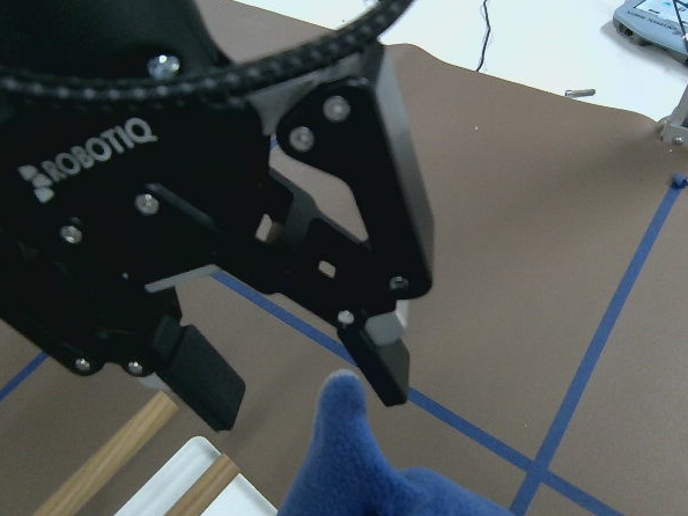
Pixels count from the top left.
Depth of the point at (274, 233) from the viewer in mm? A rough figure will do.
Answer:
about 150 mm
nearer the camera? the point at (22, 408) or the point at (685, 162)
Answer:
the point at (22, 408)
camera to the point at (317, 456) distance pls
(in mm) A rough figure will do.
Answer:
about 165 mm
